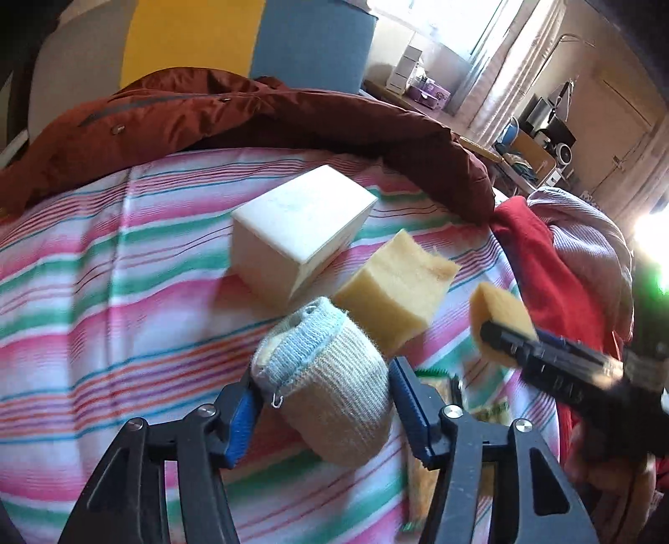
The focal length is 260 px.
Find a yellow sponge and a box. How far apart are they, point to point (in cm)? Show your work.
Yellow sponge: at (393, 297), depth ≈ 14.9 cm
Box: at (291, 231), depth ≈ 13.1 cm
Offset in the image plane ≈ 6.7 cm
Depth offset = 14.9 − 13.1 = 1.8 cm
Straight-line distance = √(offset in the image plane² + depth offset²) = √(6.7² + 1.8²) = 6.9 cm
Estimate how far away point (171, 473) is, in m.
0.086
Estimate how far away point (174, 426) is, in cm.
6.6
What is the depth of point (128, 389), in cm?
9.8
